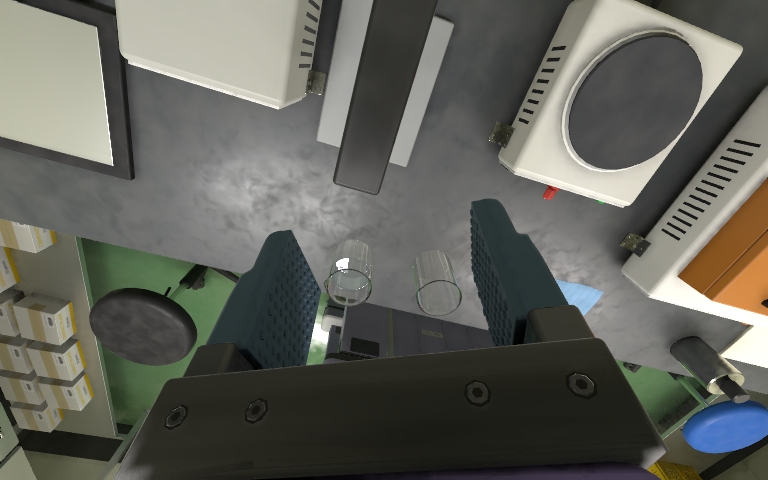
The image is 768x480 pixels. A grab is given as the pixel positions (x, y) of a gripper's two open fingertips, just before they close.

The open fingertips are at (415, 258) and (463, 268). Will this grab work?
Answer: No

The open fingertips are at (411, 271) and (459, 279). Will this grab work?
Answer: Yes

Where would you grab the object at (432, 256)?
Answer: [[410, 278], [455, 267]]

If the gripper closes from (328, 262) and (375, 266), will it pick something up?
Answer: Yes

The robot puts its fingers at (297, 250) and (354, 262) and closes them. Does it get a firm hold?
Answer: No

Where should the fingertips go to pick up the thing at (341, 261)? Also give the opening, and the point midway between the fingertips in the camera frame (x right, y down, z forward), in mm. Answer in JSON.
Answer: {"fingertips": [[324, 260], [379, 265]], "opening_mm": 87, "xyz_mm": [-50, 36, 494]}

